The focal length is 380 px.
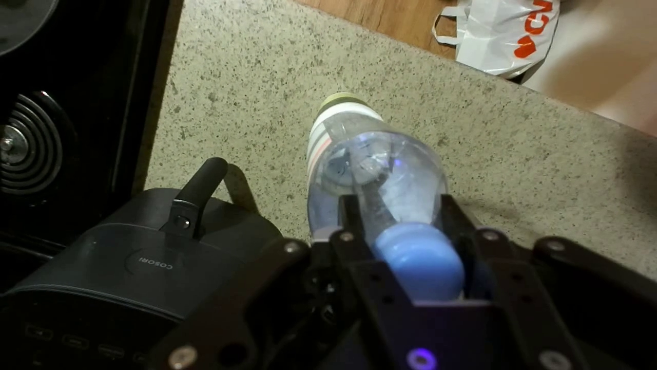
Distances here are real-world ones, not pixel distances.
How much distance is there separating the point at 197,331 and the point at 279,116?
505mm

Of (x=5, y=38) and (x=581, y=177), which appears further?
(x=581, y=177)

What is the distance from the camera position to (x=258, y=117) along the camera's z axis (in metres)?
0.569

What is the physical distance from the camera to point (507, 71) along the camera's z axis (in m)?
1.159

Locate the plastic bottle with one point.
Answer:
[374,159]

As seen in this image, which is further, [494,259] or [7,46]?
[7,46]

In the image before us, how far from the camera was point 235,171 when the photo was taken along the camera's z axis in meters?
0.591

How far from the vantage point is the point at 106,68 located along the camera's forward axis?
19.35 inches

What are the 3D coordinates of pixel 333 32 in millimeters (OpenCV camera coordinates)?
(4, -220, 538)

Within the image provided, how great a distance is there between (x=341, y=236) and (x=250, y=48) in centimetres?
48.1

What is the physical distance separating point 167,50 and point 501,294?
57.0cm

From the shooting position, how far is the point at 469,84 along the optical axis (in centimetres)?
56.1

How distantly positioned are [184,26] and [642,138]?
712mm

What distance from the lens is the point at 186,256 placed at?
42.3 cm

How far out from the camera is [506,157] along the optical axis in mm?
595

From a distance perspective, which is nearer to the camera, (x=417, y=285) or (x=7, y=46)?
(x=417, y=285)

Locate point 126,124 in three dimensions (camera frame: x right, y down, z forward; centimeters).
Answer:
(-28.1, -8.4, 51.8)

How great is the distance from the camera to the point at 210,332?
0.085m
